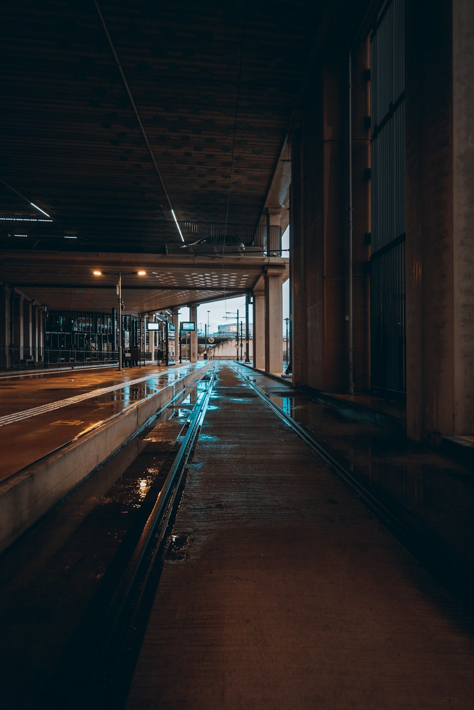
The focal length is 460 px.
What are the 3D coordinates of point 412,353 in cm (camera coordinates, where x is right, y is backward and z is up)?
(266, -711, 2)

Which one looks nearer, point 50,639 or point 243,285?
point 50,639

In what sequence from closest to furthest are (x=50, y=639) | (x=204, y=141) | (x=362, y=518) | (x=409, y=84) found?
(x=50, y=639), (x=362, y=518), (x=409, y=84), (x=204, y=141)

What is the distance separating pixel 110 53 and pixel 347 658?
14.6 meters

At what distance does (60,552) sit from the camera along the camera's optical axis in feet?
10.4

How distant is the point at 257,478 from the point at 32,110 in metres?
15.4

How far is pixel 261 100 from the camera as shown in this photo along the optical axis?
1547cm

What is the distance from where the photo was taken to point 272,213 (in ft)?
85.5

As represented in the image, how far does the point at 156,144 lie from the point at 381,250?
9700 millimetres

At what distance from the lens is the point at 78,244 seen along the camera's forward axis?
27.0 m

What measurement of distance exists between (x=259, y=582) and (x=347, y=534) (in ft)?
3.40

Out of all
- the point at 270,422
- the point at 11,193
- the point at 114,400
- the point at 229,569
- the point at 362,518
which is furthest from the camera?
the point at 11,193

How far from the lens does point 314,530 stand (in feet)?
11.7

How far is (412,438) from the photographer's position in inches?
284

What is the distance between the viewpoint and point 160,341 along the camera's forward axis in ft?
206

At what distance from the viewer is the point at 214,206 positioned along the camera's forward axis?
25.1 meters

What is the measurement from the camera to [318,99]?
14631 mm

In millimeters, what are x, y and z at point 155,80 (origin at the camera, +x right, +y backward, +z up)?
(-2398, -13740, 8048)

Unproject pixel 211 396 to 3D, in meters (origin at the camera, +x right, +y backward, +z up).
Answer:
(-0.85, -15.02, -1.36)

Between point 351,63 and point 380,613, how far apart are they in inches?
622

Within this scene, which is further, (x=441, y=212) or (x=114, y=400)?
(x=114, y=400)

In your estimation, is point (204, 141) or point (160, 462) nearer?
point (160, 462)

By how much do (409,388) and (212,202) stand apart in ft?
63.8
